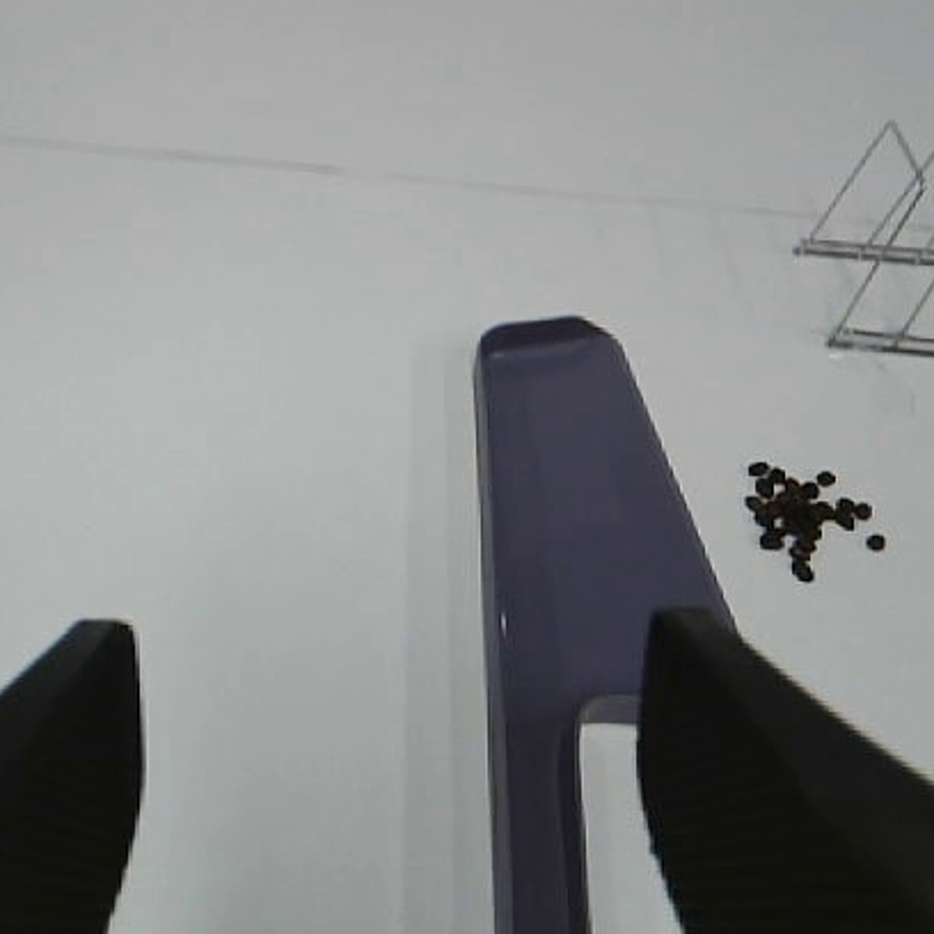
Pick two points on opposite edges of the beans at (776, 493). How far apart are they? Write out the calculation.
Physical span ≈ 4.5 cm
Opposite edges: (747, 467), (823, 534)
Span in the image = √((823 - 747)² + (534 - 467)²) = 101 px
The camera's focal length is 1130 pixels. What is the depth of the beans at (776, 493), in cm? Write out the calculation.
Distance = focal length · physical span / span in the image = 1130 · 4.5 / 101 = 50.3 cm
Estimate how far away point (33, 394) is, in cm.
50.5
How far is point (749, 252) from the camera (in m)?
0.650
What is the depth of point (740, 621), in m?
0.483
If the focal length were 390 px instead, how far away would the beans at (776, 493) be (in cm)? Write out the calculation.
Distance = focal length · physical span / span in the image = 390 · 4.5 / 101 = 17.4 cm
